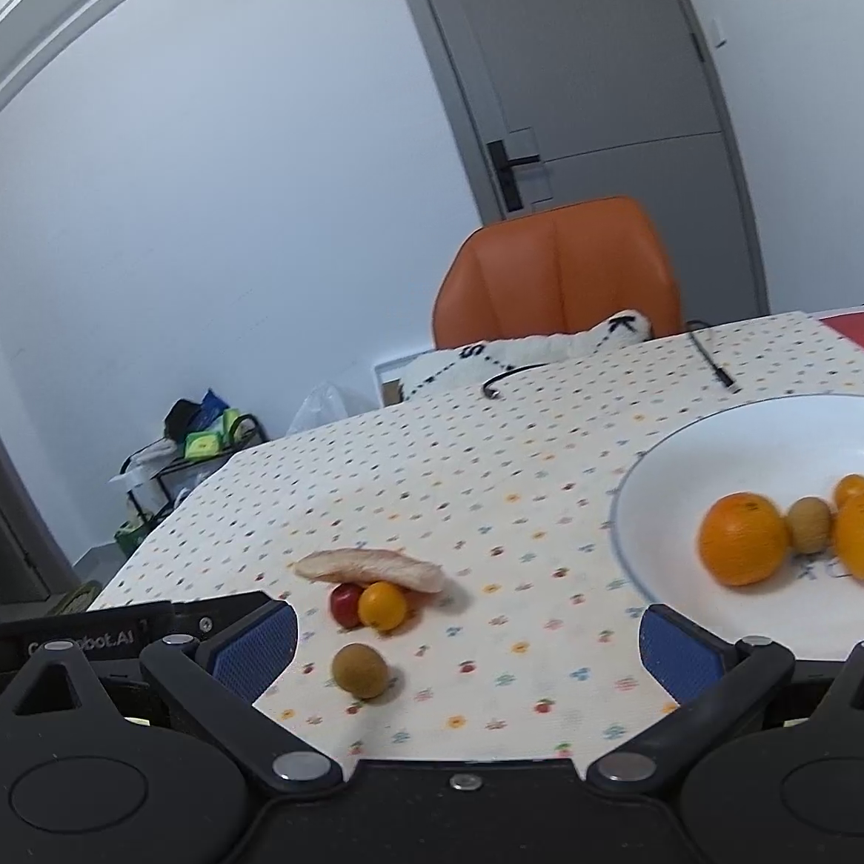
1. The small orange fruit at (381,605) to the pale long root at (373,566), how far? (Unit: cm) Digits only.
2.4
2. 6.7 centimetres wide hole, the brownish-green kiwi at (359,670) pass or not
yes
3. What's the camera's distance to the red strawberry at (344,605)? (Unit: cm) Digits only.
28.9
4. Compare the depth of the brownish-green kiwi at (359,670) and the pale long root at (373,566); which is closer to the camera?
brownish-green kiwi
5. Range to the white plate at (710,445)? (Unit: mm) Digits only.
291
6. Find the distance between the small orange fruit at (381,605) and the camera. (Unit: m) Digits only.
0.274
